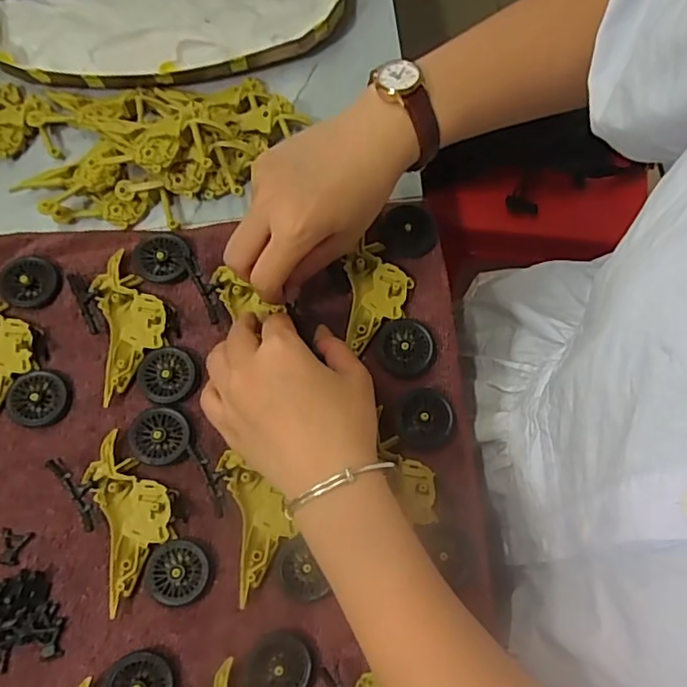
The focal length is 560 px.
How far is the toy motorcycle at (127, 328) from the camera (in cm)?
37.1
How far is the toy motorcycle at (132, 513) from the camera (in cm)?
33.6
